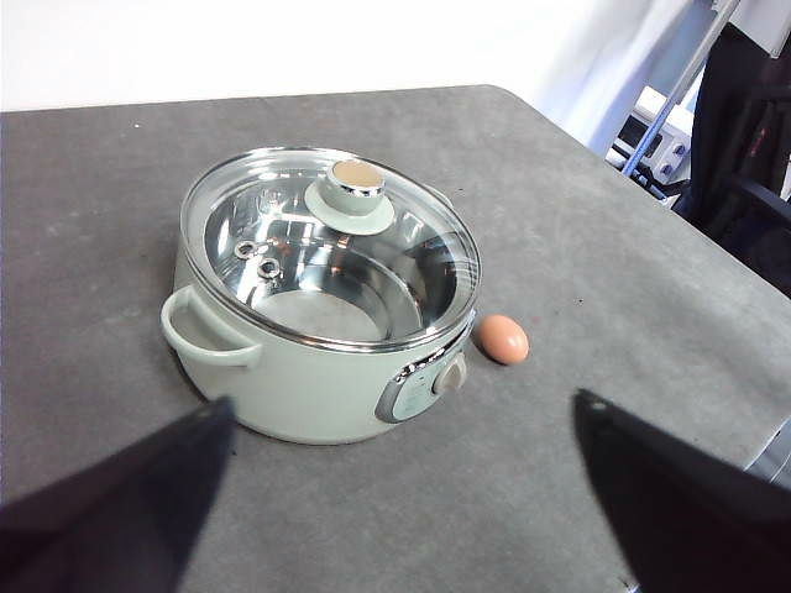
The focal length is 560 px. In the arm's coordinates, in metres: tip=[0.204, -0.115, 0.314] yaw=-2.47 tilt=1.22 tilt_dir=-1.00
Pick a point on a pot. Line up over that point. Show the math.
Pot: pixel (319, 309)
Spot straight below the gripper: below the picture
Error right in the picture: about -0.012 m
Error up in the picture: about 0.321 m
Picture right, in the arm's axes = (cos(yaw), sin(yaw)) = (cos(-2.47), sin(-2.47)) = (-0.783, -0.622)
Picture up, in the arm's axes = (-sin(yaw), cos(yaw)) = (0.622, -0.783)
Move = error right * picture right + error up * picture up = -0.012 * (-0.783, -0.622) + 0.321 * (0.622, -0.783) = (0.209, -0.244) m
Target = tip + move = (0.204, -0.115) + (0.209, -0.244) = (0.413, -0.359) m
Distance to move = sqrt(0.209^2 + (-0.244)^2) = 0.321 m
Already lined up (within 0.02 m)? 0.321 >= 0.02, so no
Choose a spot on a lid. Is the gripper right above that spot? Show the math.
Lid: pixel (339, 253)
Spot straight below the gripper: below the picture
Error right in the picture: about -0.003 m
Error up in the picture: about 0.365 m
Picture right, in the arm's axes = (cos(yaw), sin(yaw)) = (cos(-2.47), sin(-2.47)) = (-0.783, -0.622)
Picture up, in the arm's axes = (-sin(yaw), cos(yaw)) = (0.622, -0.783)
Move = error right * picture right + error up * picture up = -0.003 * (-0.783, -0.622) + 0.365 * (0.622, -0.783) = (0.229, -0.284) m
Target = tip + move = (0.204, -0.115) + (0.229, -0.284) = (0.433, -0.399) m
Distance to move = sqrt(0.229^2 + (-0.284)^2) = 0.365 m
Lined up (within 0.02 m)? 0.365 >= 0.02, so no
